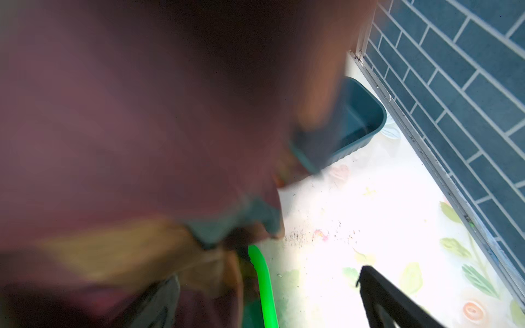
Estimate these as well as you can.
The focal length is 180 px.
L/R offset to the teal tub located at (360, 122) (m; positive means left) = -0.22
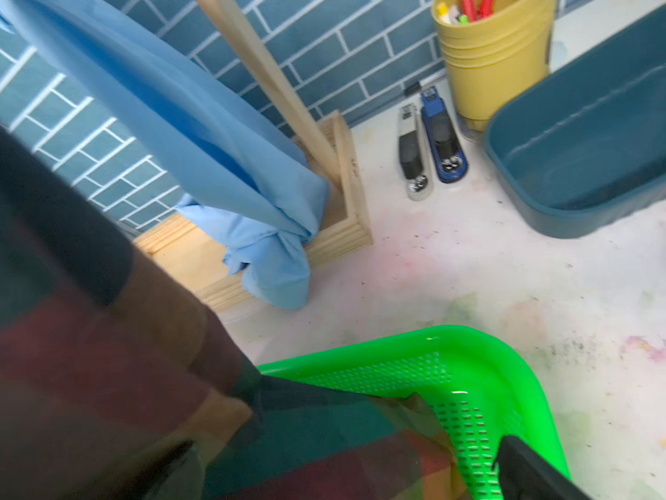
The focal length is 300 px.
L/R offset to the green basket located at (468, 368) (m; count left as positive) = -0.11
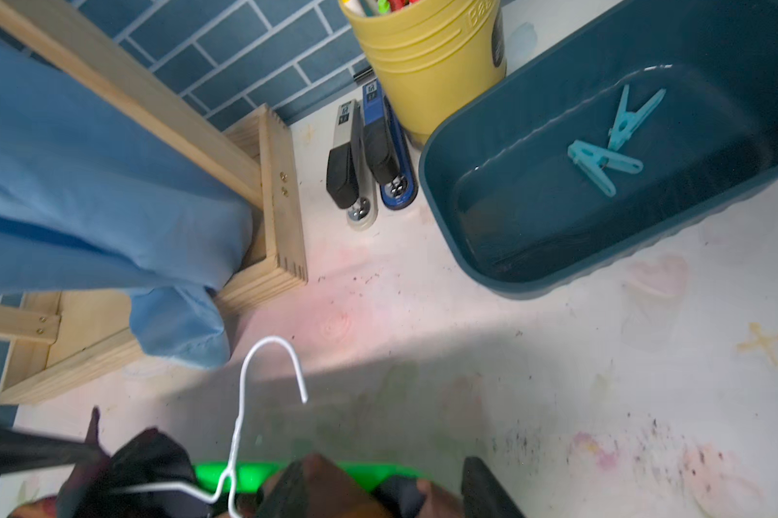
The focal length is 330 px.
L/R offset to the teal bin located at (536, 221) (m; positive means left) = -0.14
